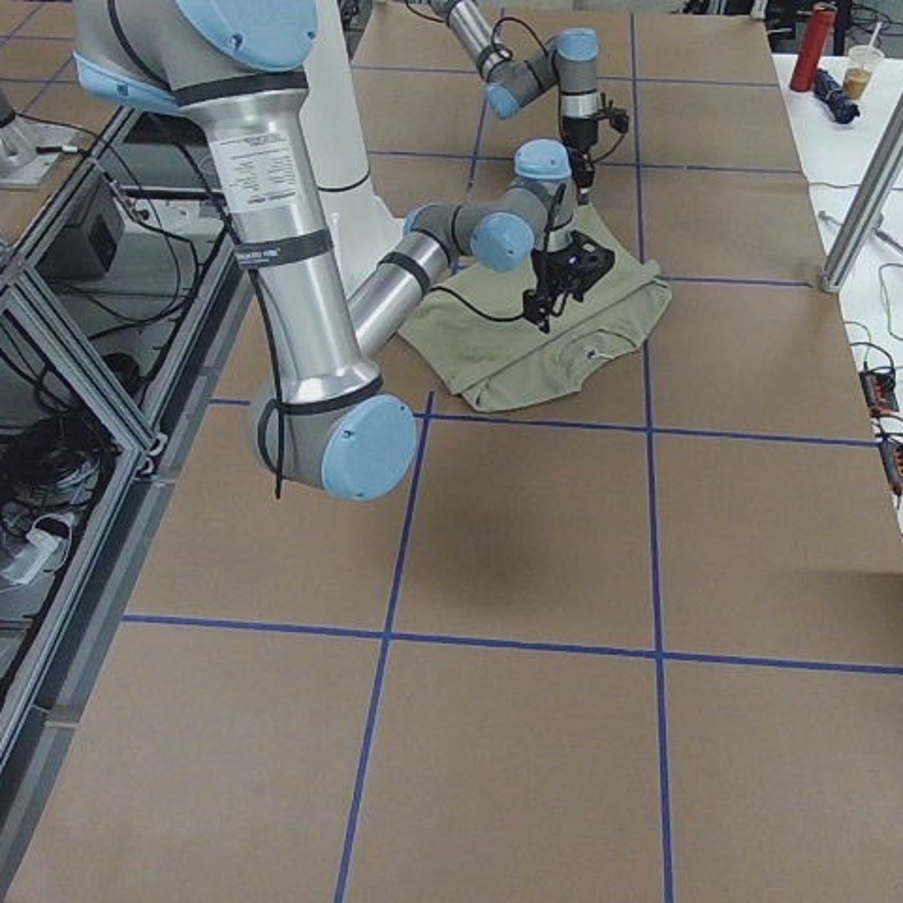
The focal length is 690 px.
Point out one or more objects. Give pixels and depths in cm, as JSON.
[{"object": "black box device", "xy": [91, 241], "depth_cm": 243.0}, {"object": "red cylindrical bottle", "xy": [817, 32], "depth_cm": 195.2}, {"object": "iced coffee cup", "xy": [862, 63], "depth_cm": 201.9}, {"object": "folded dark blue umbrella", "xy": [826, 89], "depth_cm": 202.5}]
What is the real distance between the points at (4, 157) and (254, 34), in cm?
158.7
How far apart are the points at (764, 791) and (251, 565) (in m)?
0.803
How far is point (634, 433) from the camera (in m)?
1.230
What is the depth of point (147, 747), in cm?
93.1
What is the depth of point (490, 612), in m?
1.041
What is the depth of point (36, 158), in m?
1.704
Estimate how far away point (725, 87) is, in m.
1.897
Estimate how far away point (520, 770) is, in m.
0.914
